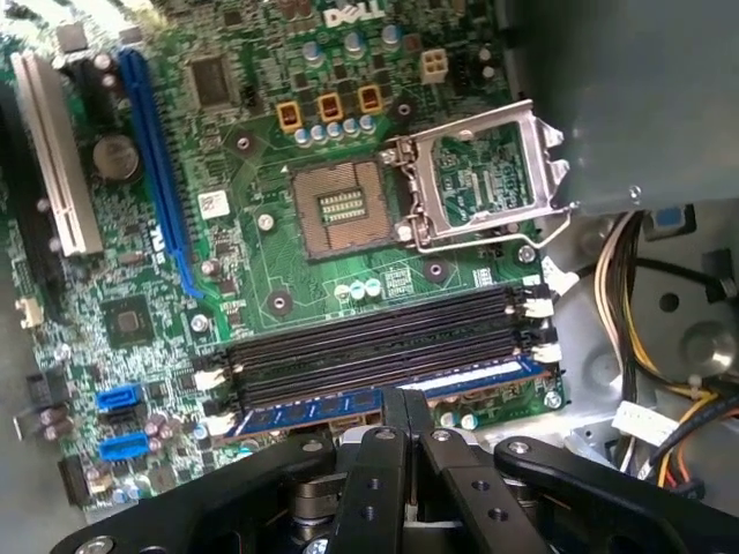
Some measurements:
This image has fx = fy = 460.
Q: Across, is the processor socket bigger than 2.8 cm? (yes/no)
A: Yes
Q: Between the ram at [348, 404] and the processor socket at [341, 208], how far is it? Tell me briefly.
A: They're about 8.8 cm apart.
Q: Report the depth value at the ram. Tell me briefly.
A: The depth is 19.8 cm.
Q: Estimate how far from the lens the processor socket is. Tell me briefly.
A: Maybe 21.1 cm.
